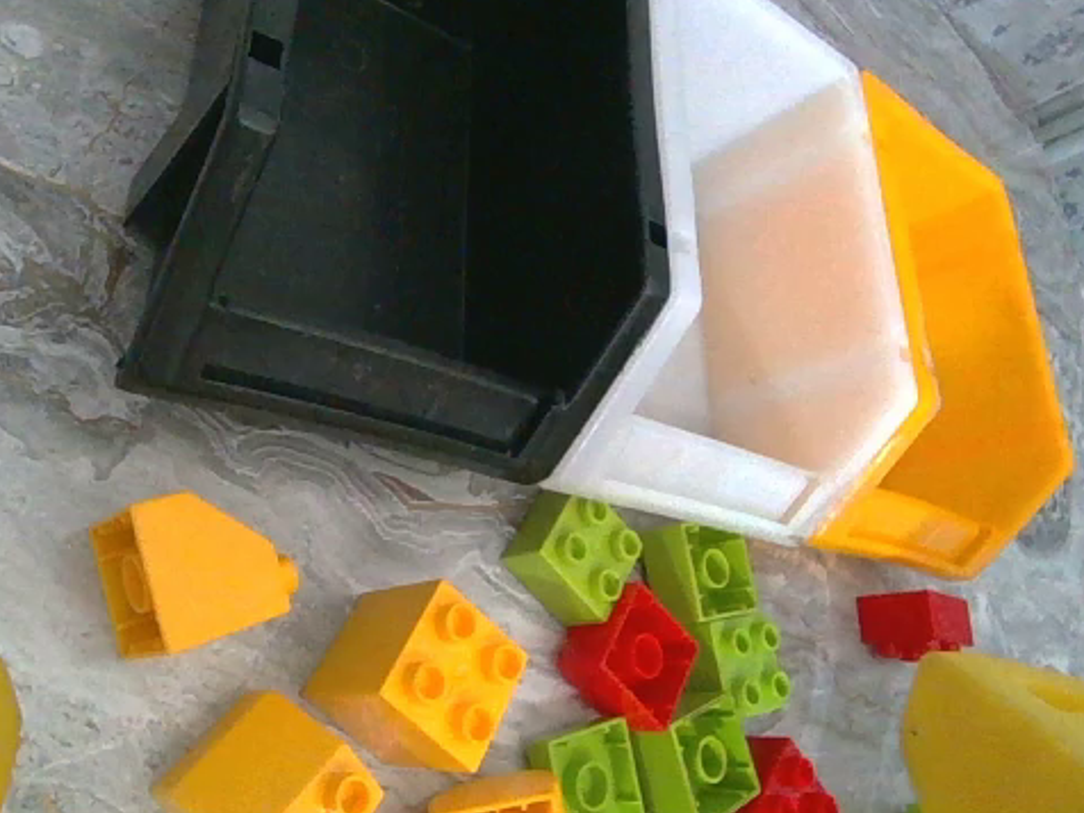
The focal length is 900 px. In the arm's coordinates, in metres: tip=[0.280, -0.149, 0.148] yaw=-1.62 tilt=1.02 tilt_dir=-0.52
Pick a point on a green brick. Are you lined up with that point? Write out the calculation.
Green brick: pixel (575, 554)
Going straight down, the gripper lands at: (87, 733)
Offset right in the image ≈ 0.128 m
Offset up in the image ≈ 0.052 m
Image right, in the arm's axes = (cos(yaw), sin(yaw)) = (cos(-1.62), sin(-1.62)) = (-0.049, -0.999)
Image up, in the arm's axes = (-sin(yaw), cos(yaw)) = (0.999, -0.049)
Move = offset right × image right + offset up × image up = 0.128 × (-0.049, -0.999) + 0.052 × (0.999, -0.049) = (0.046, -0.130) m
Goal = tip + move = (0.280, -0.149) + (0.046, -0.130) = (0.326, -0.279) m
Length of the move = √(0.046² + (-0.130)²) = 0.138 m
Lined up (within 0.02 m)? 0.138 ≥ 0.02, so no
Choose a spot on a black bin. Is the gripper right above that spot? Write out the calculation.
Black bin: pixel (397, 196)
Going straight down, the gripper lands at: (87, 733)
Offset right in the image ≈ 0.069 m
Offset up in the image ≈ 0.163 m
Image right, in the arm's axes = (cos(yaw), sin(yaw)) = (cos(-1.62), sin(-1.62)) = (-0.049, -0.999)
Image up, in the arm's axes = (-sin(yaw), cos(yaw)) = (0.999, -0.049)
Move = offset right × image right + offset up × image up = 0.069 × (-0.049, -0.999) + 0.163 × (0.999, -0.049) = (0.159, -0.077) m
Goal = tip + move = (0.280, -0.149) + (0.159, -0.077) = (0.439, -0.226) m
Length of the move = √(0.159² + (-0.077)²) = 0.177 m
Lined up (within 0.02 m)? 0.177 ≥ 0.02, so no
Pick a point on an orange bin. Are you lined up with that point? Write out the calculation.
Orange bin: pixel (978, 456)
Going straight down, the gripper lands at: (87, 733)
Offset right in the image ≈ 0.343 m
Offset up in the image ≈ 0.118 m
Image right, in the arm's axes = (cos(yaw), sin(yaw)) = (cos(-1.62), sin(-1.62)) = (-0.049, -0.999)
Image up, in the arm's axes = (-sin(yaw), cos(yaw)) = (0.999, -0.049)
Move = offset right × image right + offset up × image up = 0.343 × (-0.049, -0.999) + 0.118 × (0.999, -0.049) = (0.101, -0.348) m
Goal = tip + move = (0.280, -0.149) + (0.101, -0.348) = (0.381, -0.497) m
Length of the move = √(0.101² + (-0.348)²) = 0.362 m
Lined up (within 0.02 m)? 0.362 ≥ 0.02, so no
